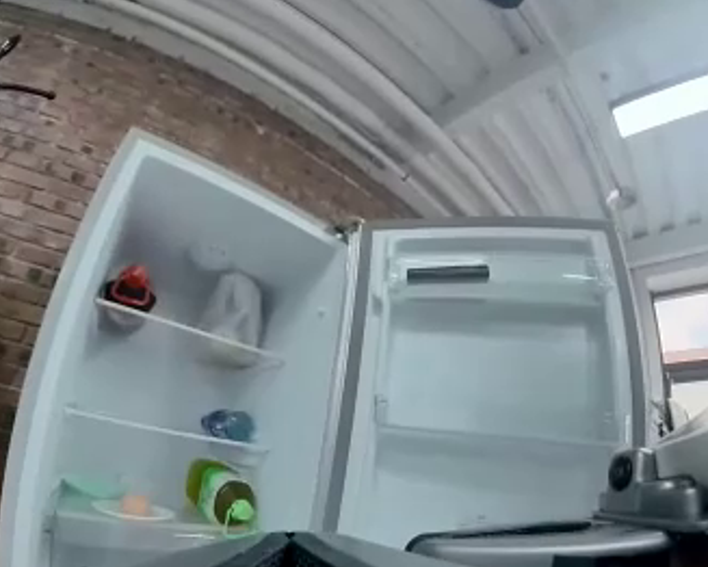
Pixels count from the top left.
Q1. Let me check the distance from the surface at (308, 410) to the surface at (345, 102). Report lengths in inches. A rough figure will do. Reply in plain English.
A1. approx 58 in

Q2. Camera-to-surface at (566, 552) range (inches)? A rough figure will do. Reply in plain English.
A2. Close to 3 in.

Q3. Distance between the surface at (566, 552) and the surface at (509, 280) please
Report lengths in inches. A rough figure will do. Reply in plain English.
A3. approx 18 in

Q4. Which is nearest the camera out of the surface at (185, 453) and the surface at (509, 280)? Reply in plain English.
A4. The surface at (509, 280), it seems.

Q5. Figure out whether the surface at (308, 410) or the surface at (304, 96) is nearer the camera. Reply in plain English.
A5. Pretty sure it's the surface at (308, 410).

Q6. For this image, determine the depth of the surface at (345, 102). Report lengths in inches. A rough figure will do. Reply in plain English.
A6. The surface at (345, 102) sits about 61 in away.

Q7. Estimate the camera's range to the surface at (302, 397). Report lengths in inches. A rough figure will do. Reply in plain English.
A7. Roughly 24 in.

